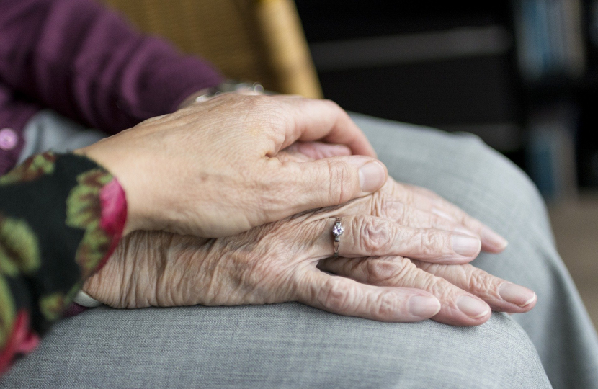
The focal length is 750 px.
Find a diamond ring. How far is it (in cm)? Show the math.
Pixel: (337, 235)
Edge pixels: (336, 257), (338, 217)
Span in pixels = √((338 − 336)² + (257 − 217)²) = 40 px
True span ≈ 1.8 cm
Distance = focal length × true span / span in pixels = 750 × 1.8 / 40 = 33.8 cm
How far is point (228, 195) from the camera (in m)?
0.323
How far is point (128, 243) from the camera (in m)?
0.347
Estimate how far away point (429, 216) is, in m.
0.373
